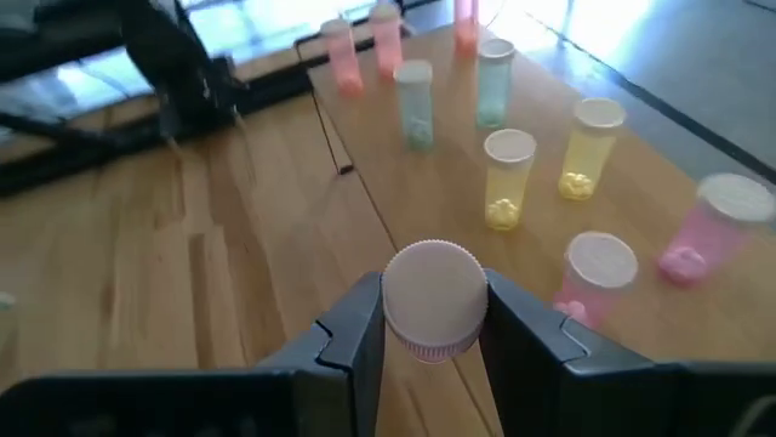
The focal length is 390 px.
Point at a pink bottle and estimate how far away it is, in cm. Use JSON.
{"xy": [734, 206], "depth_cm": 16.9}
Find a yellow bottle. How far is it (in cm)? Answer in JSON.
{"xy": [511, 145], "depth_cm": 21.0}
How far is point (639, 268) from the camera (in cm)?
22.7
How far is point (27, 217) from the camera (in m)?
0.545
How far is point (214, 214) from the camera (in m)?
0.503
